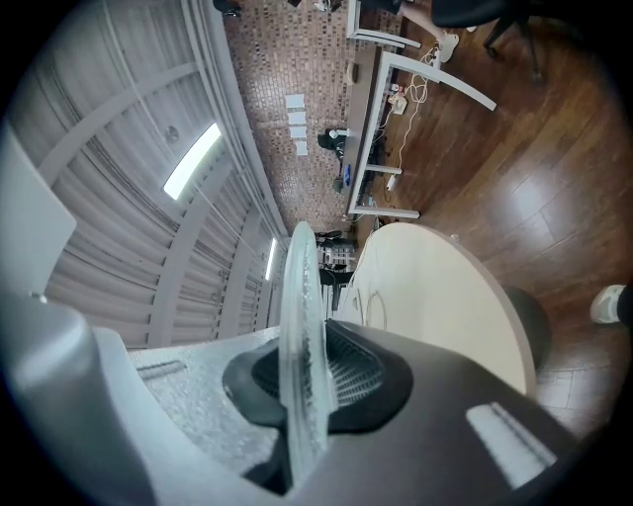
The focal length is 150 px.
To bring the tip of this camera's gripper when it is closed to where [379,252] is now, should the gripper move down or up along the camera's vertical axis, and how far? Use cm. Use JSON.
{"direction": "up", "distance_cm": 4.2}

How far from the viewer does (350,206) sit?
1150 mm

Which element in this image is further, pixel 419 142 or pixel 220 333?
pixel 220 333

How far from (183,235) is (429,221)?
2.680 metres

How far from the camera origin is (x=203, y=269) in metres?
2.046

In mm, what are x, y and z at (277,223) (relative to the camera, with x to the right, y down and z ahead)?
(-1352, -788, 4495)

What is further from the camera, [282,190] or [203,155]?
[282,190]

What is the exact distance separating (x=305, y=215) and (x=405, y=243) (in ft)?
13.147

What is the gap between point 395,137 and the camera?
1.541 m

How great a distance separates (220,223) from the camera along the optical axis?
2.447 metres

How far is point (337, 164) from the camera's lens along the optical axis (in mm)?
2645

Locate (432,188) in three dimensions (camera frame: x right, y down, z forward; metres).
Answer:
(0.918, -0.501, 1.010)

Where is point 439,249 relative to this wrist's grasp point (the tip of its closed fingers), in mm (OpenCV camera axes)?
(182, -52, 80)

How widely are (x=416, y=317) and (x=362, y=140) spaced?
83.4 cm

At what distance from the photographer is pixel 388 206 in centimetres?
191.9

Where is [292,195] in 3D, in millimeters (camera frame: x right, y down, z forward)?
(-700, -1318, 3483)

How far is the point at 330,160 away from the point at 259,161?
1.409 m

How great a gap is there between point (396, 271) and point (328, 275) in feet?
7.727

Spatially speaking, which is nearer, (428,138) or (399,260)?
(399,260)

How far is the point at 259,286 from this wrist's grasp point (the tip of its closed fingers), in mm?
4641

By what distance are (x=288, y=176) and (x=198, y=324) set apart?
3.251 metres

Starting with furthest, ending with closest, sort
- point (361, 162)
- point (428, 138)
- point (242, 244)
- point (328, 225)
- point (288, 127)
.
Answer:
point (328, 225) > point (242, 244) > point (288, 127) > point (428, 138) > point (361, 162)

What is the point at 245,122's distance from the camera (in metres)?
1.875

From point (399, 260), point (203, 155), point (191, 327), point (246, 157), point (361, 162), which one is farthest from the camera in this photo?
point (246, 157)

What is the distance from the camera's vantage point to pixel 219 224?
7.906 ft

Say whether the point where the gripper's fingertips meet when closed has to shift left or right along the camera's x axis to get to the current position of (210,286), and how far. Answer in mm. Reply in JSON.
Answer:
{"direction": "left", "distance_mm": 1912}

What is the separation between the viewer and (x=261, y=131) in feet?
6.860
